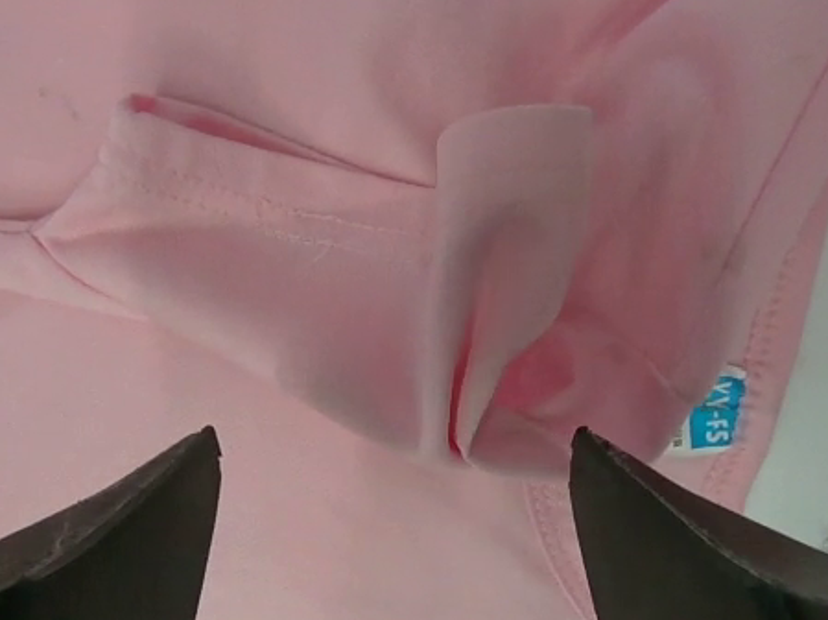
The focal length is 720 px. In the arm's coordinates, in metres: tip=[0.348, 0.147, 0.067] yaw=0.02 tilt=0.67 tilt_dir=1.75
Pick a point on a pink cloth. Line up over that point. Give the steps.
Pink cloth: pixel (482, 187)
Where the gripper would land: (415, 396)
Error right in the image ≈ 0.017 m
Error up in the image ≈ 0.053 m
Image right, in the arm's axes = (cos(yaw), sin(yaw)) = (cos(0.02), sin(0.02)) = (1.000, 0.020)
Image up, in the arm's axes = (-sin(yaw), cos(yaw)) = (-0.020, 1.000)
Move = error right · image right + error up · image up = 0.017 · (1.000, 0.020) + 0.053 · (-0.020, 1.000) = (0.016, 0.053) m
Target = tip + move = (0.348, 0.147) + (0.016, 0.053) = (0.364, 0.200) m
Length of the move = √(0.016² + 0.053²) = 0.055 m
Already lined up (within 0.02 m)? 0.055 ≥ 0.02, so no
